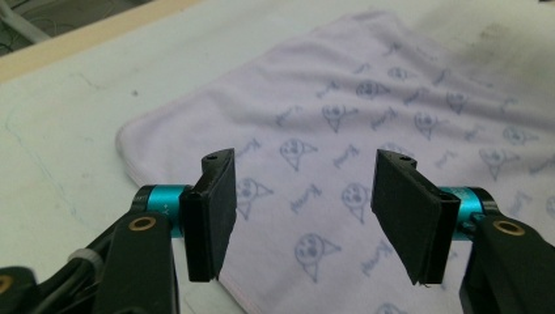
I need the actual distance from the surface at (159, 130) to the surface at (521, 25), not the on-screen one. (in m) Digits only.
0.493
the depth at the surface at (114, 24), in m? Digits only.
0.335
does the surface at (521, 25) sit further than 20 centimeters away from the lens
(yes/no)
yes
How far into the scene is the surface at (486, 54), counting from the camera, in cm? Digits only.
34.6
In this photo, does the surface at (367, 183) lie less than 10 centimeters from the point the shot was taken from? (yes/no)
no
